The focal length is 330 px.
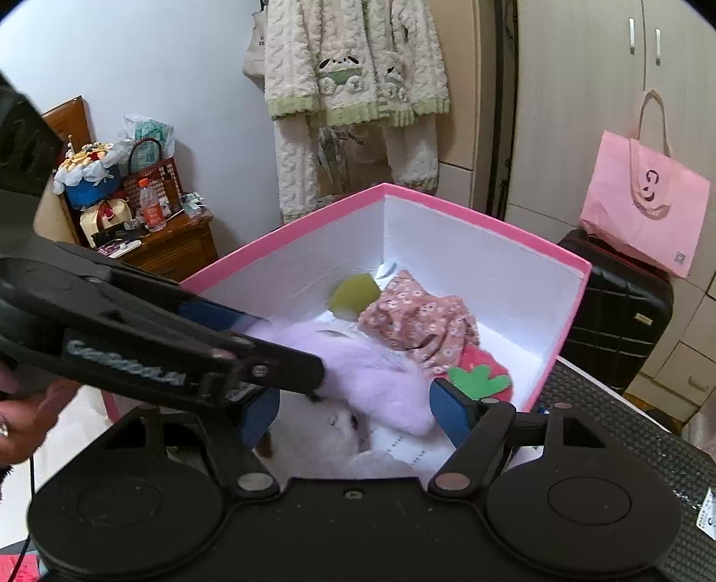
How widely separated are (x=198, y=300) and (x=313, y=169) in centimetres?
82.0

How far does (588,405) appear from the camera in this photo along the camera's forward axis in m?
0.23

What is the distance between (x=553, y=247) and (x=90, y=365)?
27.0cm

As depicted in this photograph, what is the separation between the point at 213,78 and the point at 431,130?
871mm

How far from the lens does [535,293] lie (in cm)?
24.5

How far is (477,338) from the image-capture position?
25.6 cm

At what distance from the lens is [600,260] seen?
0.62 m

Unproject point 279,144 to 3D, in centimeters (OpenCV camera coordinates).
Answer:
(-20.1, -45.5, 81.9)

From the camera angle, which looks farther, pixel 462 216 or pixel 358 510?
pixel 462 216

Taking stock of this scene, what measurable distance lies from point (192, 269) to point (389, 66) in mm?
878

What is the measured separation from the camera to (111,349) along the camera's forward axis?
0.07m

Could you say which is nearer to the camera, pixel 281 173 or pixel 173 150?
pixel 281 173

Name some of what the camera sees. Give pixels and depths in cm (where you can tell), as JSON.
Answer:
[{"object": "black suitcase", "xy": [618, 304], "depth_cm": 59.3}, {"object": "white plush", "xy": [327, 438], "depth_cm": 16.6}, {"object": "cluttered wooden cabinet", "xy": [175, 250], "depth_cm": 93.3}, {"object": "lilac plush", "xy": [381, 380]}]

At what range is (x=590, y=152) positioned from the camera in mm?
631

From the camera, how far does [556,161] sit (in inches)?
28.20

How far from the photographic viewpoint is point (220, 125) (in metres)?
1.13

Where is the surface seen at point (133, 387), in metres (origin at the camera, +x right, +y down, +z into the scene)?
(-0.057, 0.020, 0.072)

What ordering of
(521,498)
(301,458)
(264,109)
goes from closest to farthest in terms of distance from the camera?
(521,498) → (301,458) → (264,109)
